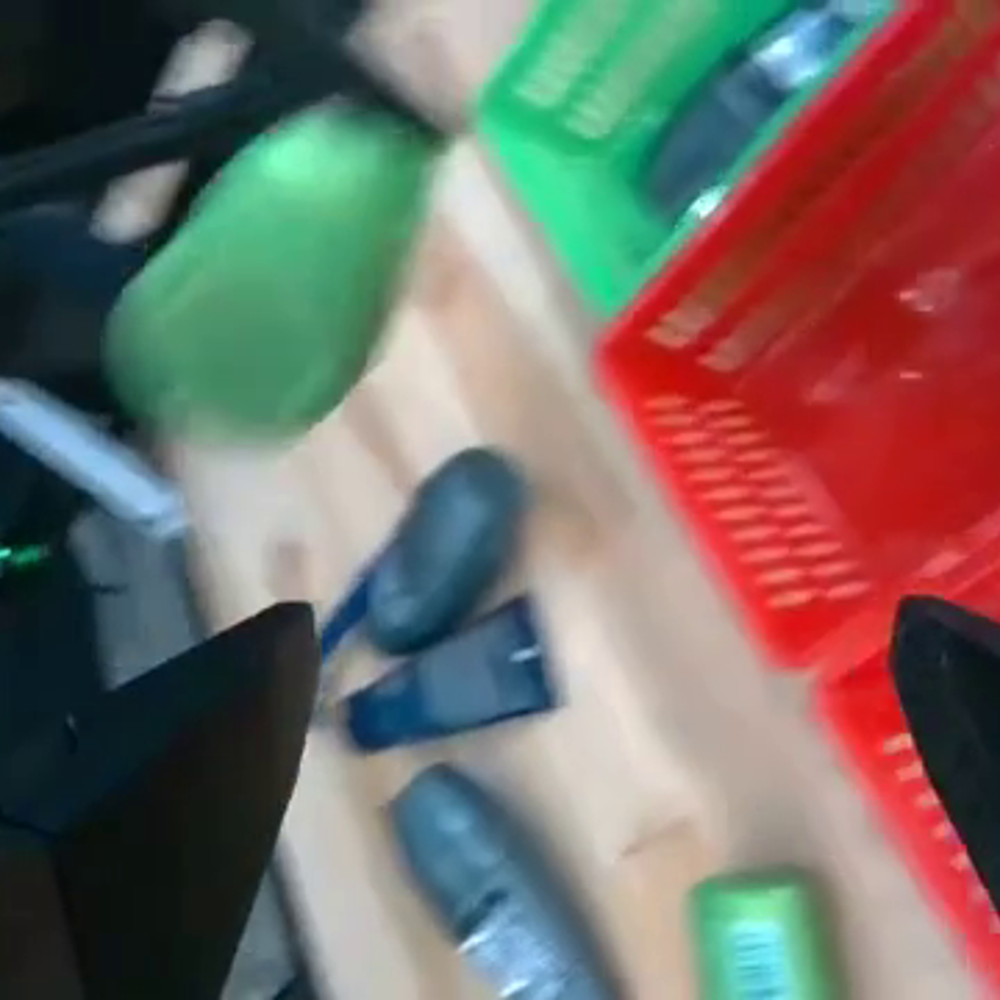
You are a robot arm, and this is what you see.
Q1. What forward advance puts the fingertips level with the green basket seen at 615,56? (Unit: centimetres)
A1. about 25.8 centimetres

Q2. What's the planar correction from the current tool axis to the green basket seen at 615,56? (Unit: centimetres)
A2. right 1.6 centimetres, up 8.9 centimetres

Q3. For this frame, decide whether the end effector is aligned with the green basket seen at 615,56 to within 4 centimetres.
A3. no

